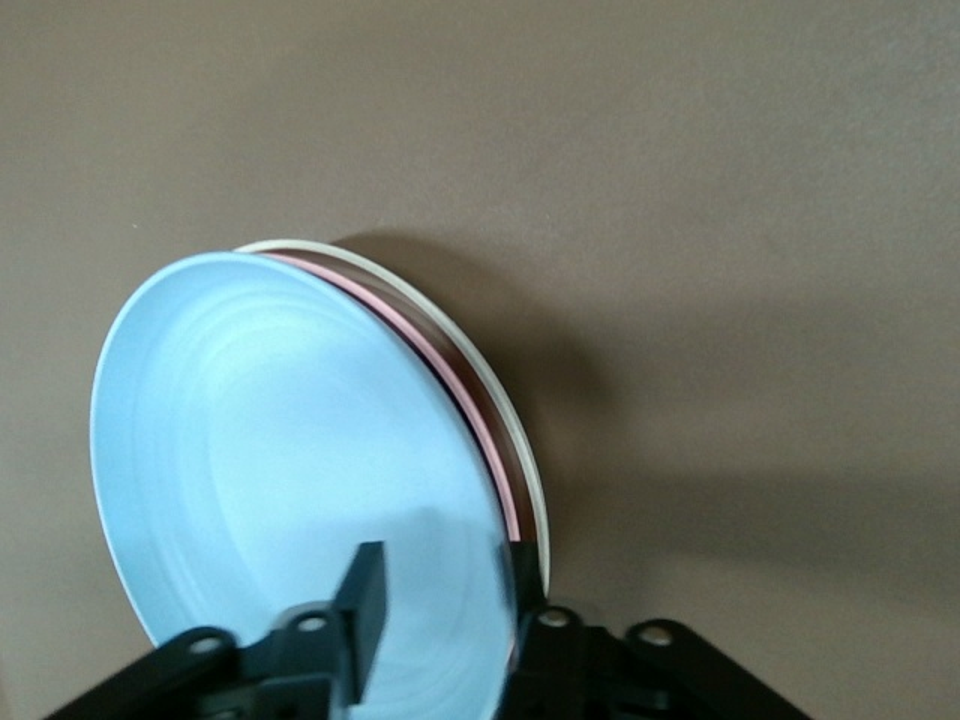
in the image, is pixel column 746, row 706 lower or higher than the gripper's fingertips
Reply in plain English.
In the image, pixel column 746, row 706 appears lower than the gripper's fingertips.
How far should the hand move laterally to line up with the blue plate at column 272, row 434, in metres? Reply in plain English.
Taken left-right from the claw, the blue plate is located 0.068 meters left.
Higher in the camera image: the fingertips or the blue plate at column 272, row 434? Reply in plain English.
The blue plate at column 272, row 434 is higher in the camera image.
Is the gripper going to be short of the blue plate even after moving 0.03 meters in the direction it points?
yes
